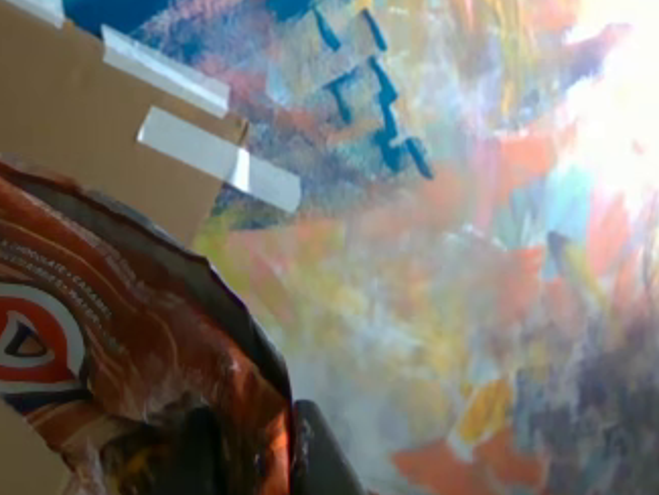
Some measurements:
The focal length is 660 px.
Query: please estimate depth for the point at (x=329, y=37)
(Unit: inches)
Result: 36.1 inches
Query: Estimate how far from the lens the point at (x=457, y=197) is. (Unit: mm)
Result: 993 millimetres
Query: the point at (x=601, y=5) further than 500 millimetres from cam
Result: yes
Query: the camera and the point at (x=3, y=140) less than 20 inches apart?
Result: no
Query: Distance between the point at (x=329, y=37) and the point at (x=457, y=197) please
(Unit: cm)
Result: 29.7 centimetres
